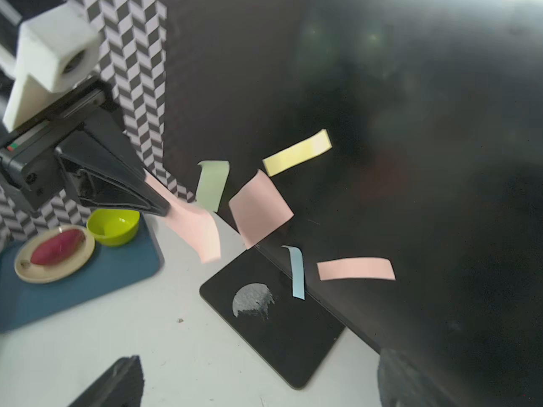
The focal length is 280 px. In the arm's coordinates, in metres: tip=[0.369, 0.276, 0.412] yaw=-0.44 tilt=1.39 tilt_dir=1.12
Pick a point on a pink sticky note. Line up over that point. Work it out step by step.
Pink sticky note: pixel (262, 211)
Where the gripper would land: below the image
Gap right in the image ~ 0.040 m
Gap up in the image ~ 0.240 m
Image right, in the arm's axes = (cos(yaw), sin(yaw)) = (cos(-0.44), sin(-0.44)) = (0.905, -0.426)
Image up, in the arm's axes = (-sin(yaw), cos(yaw)) = (0.426, 0.905)
Move = gap right * image right + gap up * image up = 0.040 * (0.905, -0.426) + 0.240 * (0.426, 0.905) = (0.138, 0.200) m
Target = tip + move = (0.369, 0.276) + (0.138, 0.200) = (0.507, 0.476) m
Distance to move = sqrt(0.138**2 + 0.200**2) = 0.243 m
Lined up before the move (within 0.02 m)? 0.243 >= 0.02, so no
